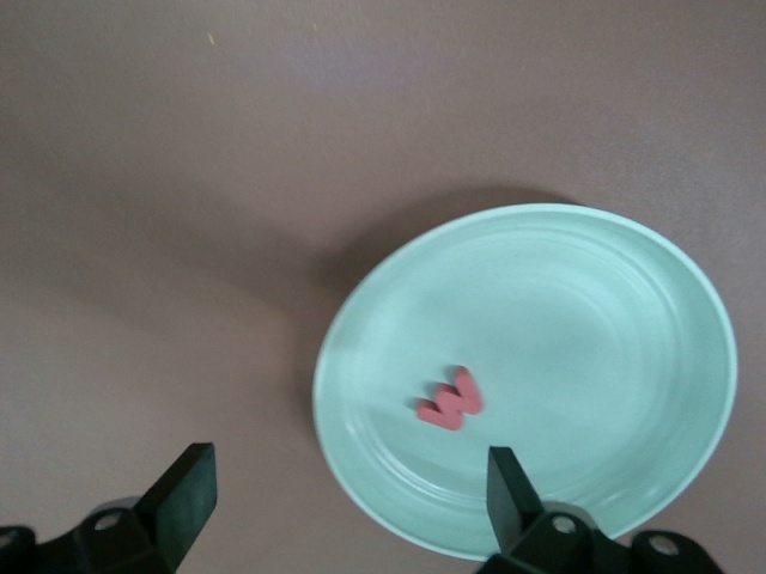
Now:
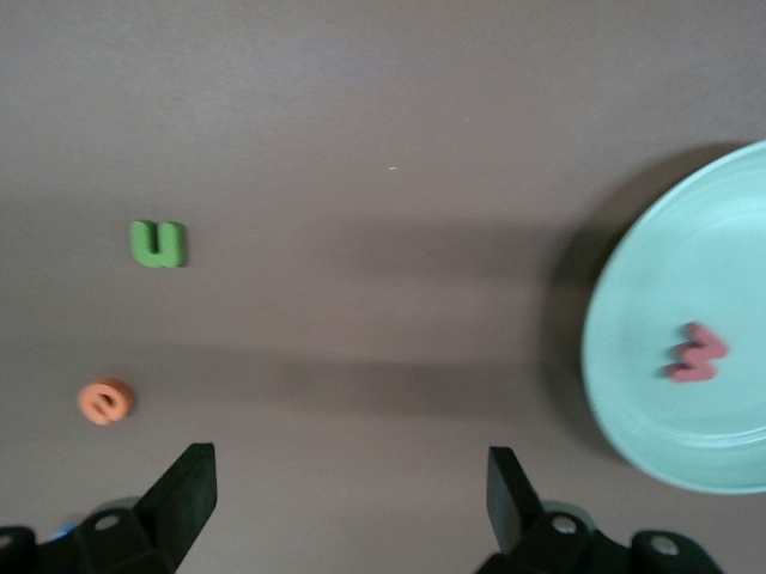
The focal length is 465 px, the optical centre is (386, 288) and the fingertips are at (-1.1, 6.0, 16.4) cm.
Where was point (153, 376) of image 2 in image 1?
out of view
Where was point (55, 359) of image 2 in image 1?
out of view
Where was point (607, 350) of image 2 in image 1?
[365, 354]
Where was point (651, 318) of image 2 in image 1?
[423, 344]
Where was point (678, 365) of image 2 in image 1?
[429, 402]
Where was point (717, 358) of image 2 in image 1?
[468, 412]
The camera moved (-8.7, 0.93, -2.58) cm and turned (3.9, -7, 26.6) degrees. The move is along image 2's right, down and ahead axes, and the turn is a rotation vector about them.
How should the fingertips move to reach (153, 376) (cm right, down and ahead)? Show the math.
Match in image 1: out of view, so can't triangulate
Estimated depth ≈ 26.9 cm
Right of the camera = (x - centre x) · depth / focal length = (153 - 386) · 26.9 / 465 = -13.5 cm
Down from the camera = (y - centre y) · depth / focal length = (376 - 288) · 26.9 / 465 = 5.1 cm
From the fingertips = (right, down, depth) - fingertips = (-13.5, 5.1, 26.9) - (-1.1, 6.0, 16.4) = (-12.4, -0.9, 10.5) cm
Between the fingers? no
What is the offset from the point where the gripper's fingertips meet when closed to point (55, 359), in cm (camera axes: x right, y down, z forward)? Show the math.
Match in image 1: out of view, so can't triangulate
Estimated depth ≈ 26.5 cm
Right of the camera ≈ -19.1 cm
Down from the camera ≈ 4.1 cm
From the fingertips = (right, down, depth) - fingertips = (-19.1, 4.1, 26.5) - (-1.1, 6.0, 16.4) = (-18.0, -1.9, 10.1) cm
Between the fingers? no
